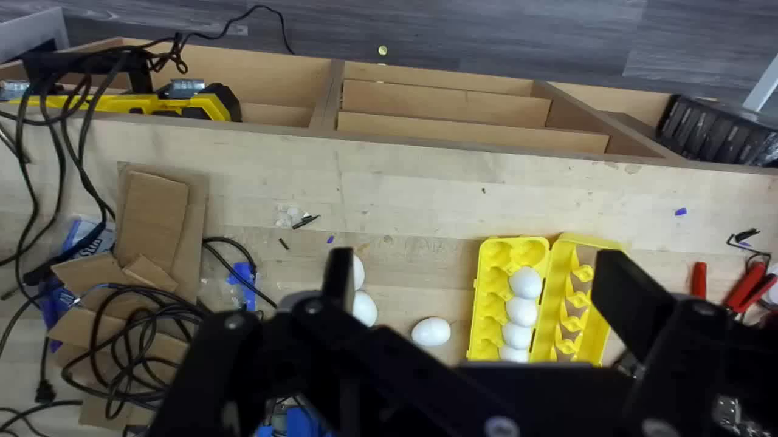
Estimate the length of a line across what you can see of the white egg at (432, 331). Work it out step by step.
Physical size ~ 6.1 cm
Edge pixels: (411, 331), (450, 331)
Size in pixels = 450 - 411 = 39 px
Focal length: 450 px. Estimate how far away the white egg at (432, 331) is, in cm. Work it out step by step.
Depth = focal length * physical size / size in pixels = 450 * 6.1 / 39 = 70.4 cm
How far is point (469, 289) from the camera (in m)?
0.704
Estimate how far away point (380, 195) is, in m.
0.617
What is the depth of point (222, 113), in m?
0.737
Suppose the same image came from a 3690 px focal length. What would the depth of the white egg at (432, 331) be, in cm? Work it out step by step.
Depth = focal length * physical size / size in pixels = 3690 * 6.1 / 39 = 577.2 cm
